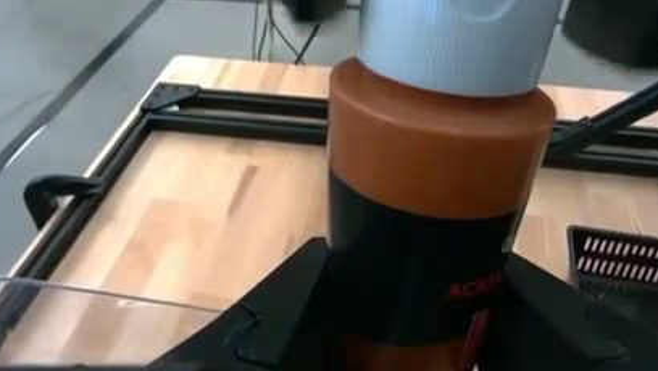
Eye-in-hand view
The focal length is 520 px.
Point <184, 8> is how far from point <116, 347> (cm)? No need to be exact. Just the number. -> 274
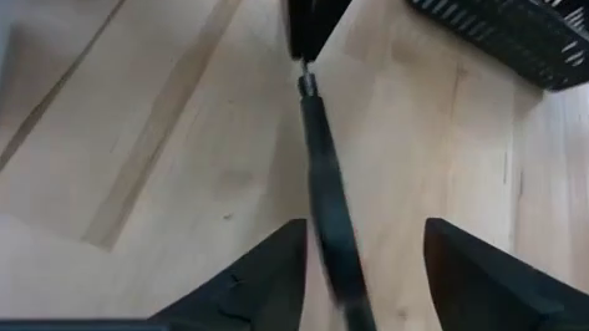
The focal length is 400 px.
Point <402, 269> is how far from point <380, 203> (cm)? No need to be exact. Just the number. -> 3
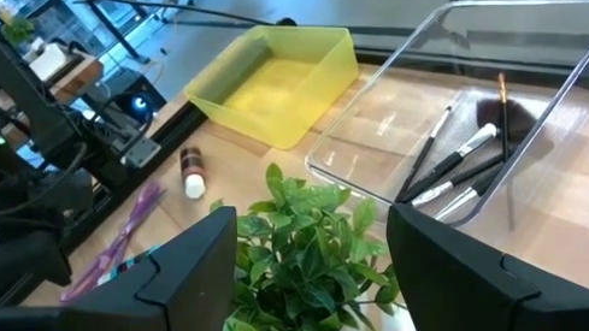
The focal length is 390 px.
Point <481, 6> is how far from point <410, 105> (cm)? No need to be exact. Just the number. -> 14
